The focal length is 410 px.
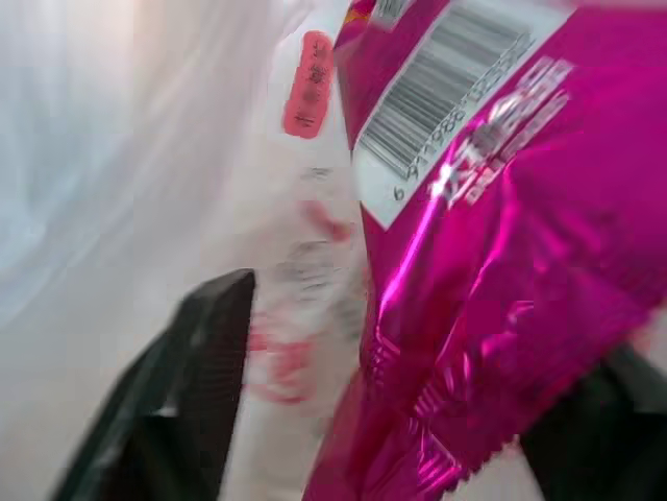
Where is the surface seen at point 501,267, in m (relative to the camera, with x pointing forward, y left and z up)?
(0.062, -0.026, -0.003)

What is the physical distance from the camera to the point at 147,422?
6.2 centimetres

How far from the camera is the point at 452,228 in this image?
0.07 m

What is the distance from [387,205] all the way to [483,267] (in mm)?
21

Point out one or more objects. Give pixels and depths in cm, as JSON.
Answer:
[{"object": "snack packet", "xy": [491, 261], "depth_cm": 6.2}]

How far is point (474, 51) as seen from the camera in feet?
0.22

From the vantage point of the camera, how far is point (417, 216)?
0.07m

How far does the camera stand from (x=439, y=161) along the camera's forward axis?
0.07 metres

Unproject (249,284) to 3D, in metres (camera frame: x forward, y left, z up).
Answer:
(0.094, 0.018, -0.008)

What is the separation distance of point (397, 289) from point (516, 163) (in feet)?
0.09

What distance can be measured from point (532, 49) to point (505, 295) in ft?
0.13

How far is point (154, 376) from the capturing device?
0.07m

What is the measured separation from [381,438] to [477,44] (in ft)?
0.23

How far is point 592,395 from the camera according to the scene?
0.06m

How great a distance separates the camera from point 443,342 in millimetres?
68
